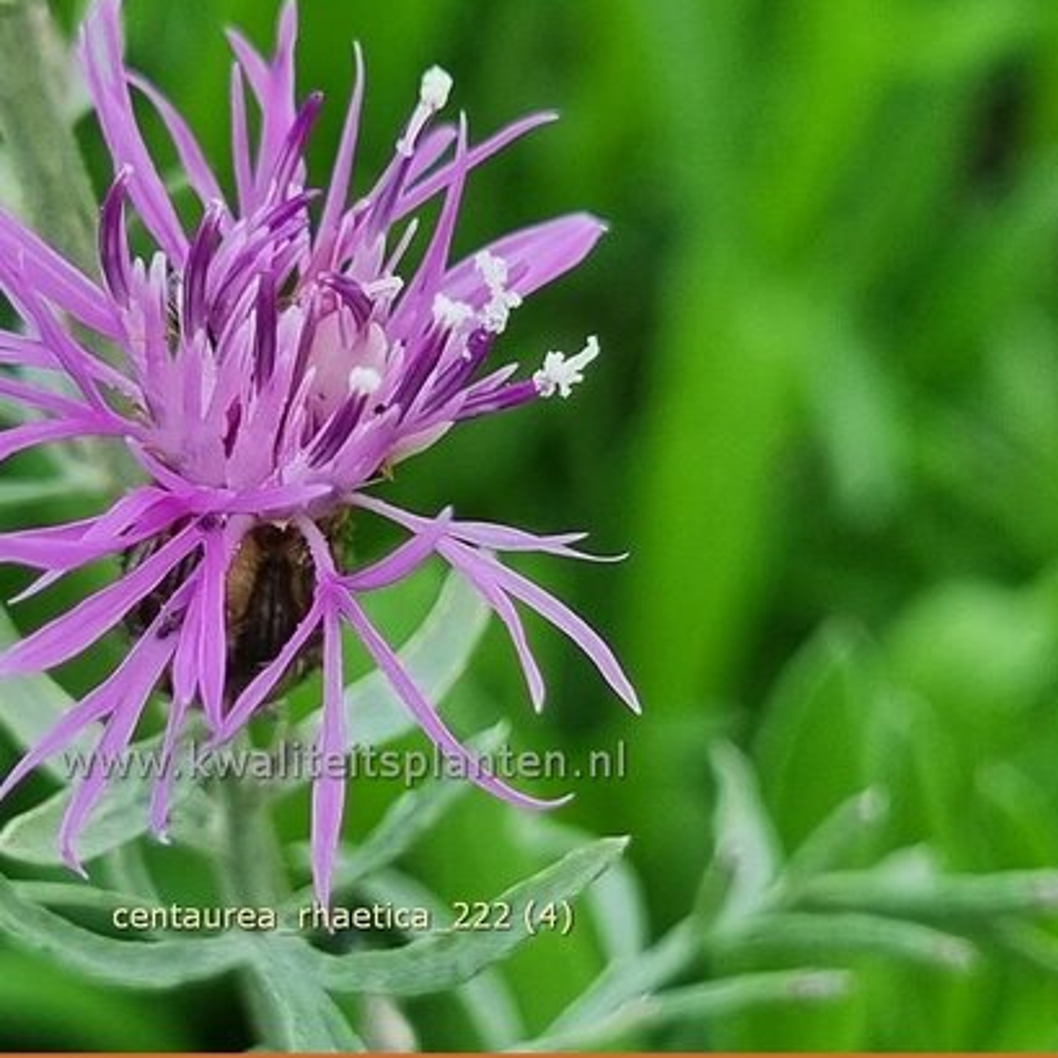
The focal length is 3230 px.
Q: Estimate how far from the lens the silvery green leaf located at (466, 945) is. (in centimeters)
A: 14
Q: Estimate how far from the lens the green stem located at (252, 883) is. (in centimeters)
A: 15
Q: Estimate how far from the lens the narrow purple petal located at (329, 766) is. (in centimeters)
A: 13
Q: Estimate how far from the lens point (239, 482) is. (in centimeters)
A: 13
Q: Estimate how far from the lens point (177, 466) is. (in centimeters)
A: 13
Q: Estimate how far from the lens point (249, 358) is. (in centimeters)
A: 13
